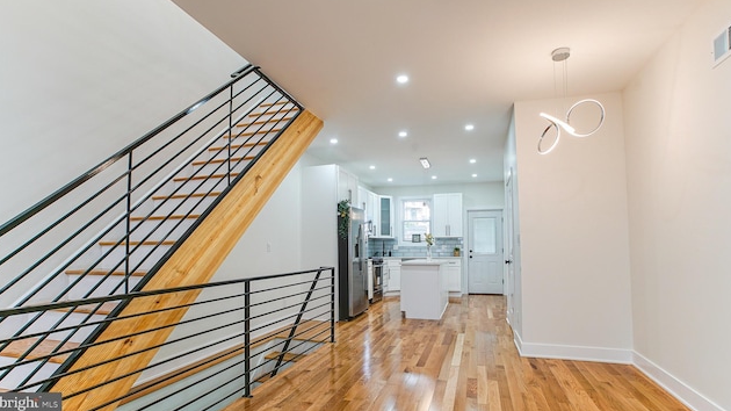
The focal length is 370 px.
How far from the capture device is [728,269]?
7.75 feet

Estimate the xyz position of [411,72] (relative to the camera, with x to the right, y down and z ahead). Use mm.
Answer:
(440, -1275, 3568)

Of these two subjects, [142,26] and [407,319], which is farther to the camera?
[407,319]

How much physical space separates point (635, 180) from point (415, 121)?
8.28ft

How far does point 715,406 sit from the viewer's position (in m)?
2.48

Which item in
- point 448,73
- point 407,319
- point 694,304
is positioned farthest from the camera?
point 407,319

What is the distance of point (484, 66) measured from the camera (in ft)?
11.3

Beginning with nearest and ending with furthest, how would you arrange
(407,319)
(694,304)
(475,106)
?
1. (694,304)
2. (475,106)
3. (407,319)

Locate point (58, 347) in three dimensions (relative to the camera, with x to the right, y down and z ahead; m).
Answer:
(-1.57, 0.73, 1.90)

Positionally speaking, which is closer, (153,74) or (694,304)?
(694,304)

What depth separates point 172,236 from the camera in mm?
3180

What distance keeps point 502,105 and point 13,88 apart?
4.51m

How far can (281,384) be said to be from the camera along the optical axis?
3.26 m

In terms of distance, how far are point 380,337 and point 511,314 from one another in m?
1.97

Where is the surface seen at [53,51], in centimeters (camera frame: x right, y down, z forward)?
(-250, -123, 298)

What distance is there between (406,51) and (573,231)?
263cm

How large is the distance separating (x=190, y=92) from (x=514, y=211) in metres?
4.12

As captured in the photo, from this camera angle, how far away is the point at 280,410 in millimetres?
2774

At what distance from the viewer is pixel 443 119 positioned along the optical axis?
484cm

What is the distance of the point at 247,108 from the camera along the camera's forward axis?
5.28 metres

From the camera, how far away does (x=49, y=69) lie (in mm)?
2941

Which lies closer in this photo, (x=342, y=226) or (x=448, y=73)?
(x=448, y=73)

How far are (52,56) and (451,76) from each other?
3.40 m
